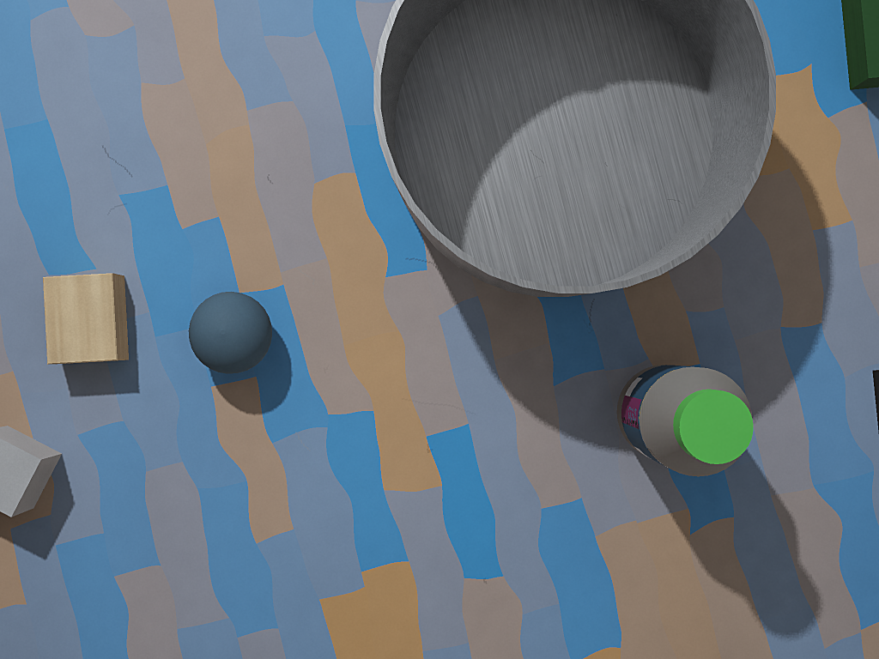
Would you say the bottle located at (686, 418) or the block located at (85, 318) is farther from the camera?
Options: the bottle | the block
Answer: the block
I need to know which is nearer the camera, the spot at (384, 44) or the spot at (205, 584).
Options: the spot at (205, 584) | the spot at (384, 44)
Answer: the spot at (384, 44)
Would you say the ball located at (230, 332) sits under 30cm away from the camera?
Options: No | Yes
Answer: No
